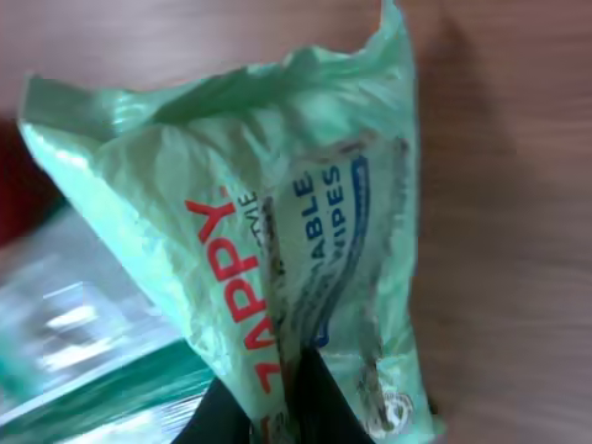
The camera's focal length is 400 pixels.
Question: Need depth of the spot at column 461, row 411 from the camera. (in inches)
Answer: The camera sees the spot at column 461, row 411 at a depth of 4.9 inches.

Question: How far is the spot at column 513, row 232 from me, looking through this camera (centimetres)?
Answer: The spot at column 513, row 232 sits 10.8 centimetres from the camera.

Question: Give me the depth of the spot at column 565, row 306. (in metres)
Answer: The spot at column 565, row 306 sits 0.110 metres from the camera.

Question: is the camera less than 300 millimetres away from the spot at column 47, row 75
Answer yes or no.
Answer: Yes.

